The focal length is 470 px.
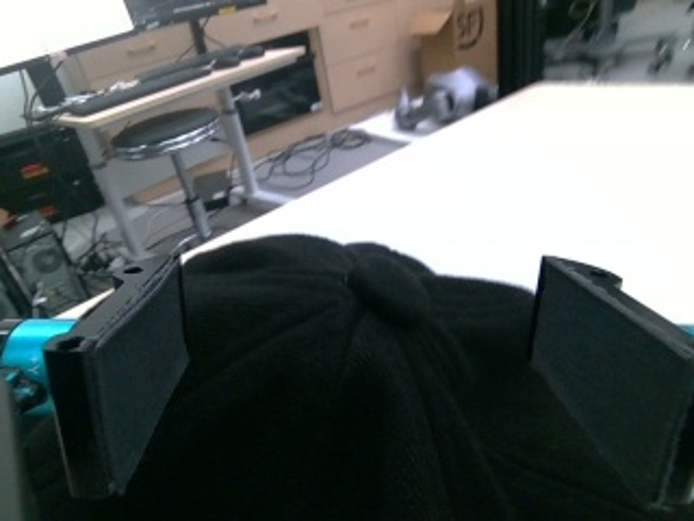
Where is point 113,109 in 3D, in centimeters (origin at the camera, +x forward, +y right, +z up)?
(126.6, -65.2, 42.2)

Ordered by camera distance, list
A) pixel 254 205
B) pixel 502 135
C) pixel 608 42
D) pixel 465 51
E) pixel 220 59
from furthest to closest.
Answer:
pixel 608 42 → pixel 465 51 → pixel 254 205 → pixel 220 59 → pixel 502 135

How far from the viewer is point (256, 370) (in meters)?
0.11

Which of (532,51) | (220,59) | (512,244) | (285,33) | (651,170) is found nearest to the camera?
(512,244)

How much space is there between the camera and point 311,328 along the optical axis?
0.371ft

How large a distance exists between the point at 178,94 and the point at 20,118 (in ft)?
5.63

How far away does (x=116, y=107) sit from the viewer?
4.330ft

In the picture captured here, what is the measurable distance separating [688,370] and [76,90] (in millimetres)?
1834

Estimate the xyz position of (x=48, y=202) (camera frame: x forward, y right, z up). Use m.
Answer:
(2.381, -1.586, 0.306)

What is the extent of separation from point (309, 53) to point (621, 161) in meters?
2.62

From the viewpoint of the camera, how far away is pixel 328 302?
118 millimetres

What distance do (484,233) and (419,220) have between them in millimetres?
57

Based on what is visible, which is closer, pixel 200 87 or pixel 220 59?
pixel 200 87

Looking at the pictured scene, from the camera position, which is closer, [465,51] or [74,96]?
[74,96]

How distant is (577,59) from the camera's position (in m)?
3.40

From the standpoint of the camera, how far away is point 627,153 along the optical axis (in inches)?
17.04

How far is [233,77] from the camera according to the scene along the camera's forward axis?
1478mm

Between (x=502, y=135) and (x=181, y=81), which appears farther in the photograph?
(x=181, y=81)

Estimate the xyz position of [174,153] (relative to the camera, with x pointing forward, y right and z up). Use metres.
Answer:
(1.231, -0.464, 0.288)

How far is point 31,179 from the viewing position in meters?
2.30

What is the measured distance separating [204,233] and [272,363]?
1491 millimetres

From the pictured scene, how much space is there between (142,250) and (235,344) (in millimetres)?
1881

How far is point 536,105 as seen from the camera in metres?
0.60
